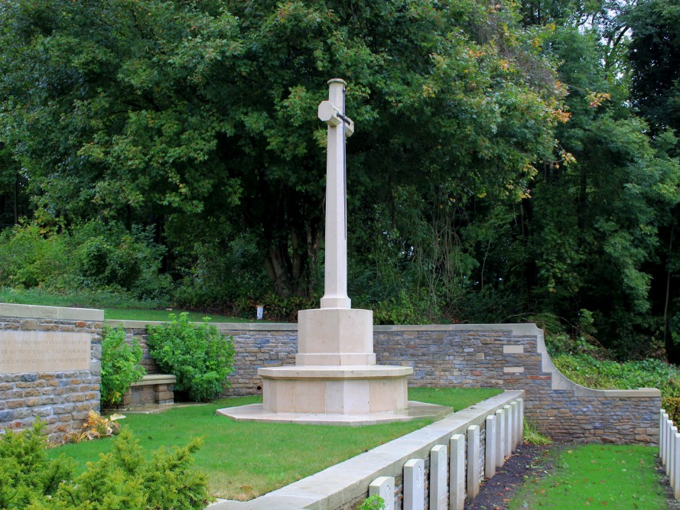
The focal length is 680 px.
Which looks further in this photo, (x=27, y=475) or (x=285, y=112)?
(x=285, y=112)

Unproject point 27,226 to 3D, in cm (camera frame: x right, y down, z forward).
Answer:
(-1247, -113, 2712)

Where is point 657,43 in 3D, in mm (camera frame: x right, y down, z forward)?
(10460, -6958, 22672)

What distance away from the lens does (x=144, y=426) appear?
25.6 feet

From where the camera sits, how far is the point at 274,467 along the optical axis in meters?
5.32

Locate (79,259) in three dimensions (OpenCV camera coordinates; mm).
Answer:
(-7709, 136, 20129)

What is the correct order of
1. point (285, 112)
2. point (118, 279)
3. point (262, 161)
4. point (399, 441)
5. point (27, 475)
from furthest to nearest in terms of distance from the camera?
1. point (118, 279)
2. point (262, 161)
3. point (285, 112)
4. point (399, 441)
5. point (27, 475)

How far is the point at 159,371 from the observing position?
1124 cm

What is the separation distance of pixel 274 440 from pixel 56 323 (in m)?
2.61

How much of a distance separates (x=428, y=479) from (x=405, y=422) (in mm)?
1664

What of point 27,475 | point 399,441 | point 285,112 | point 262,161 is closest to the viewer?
point 27,475

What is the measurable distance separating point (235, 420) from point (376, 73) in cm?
839

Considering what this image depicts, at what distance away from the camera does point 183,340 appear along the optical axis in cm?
1125

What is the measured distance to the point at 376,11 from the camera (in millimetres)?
14229

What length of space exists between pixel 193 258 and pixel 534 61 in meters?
16.0

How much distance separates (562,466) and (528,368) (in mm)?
3206

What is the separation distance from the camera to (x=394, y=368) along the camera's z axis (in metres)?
9.10

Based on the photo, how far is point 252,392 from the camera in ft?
42.7

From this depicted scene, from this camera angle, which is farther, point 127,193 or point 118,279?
point 118,279

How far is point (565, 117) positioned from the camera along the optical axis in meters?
15.1

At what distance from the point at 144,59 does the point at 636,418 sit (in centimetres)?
1230

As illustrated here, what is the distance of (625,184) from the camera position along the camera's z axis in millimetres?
18498
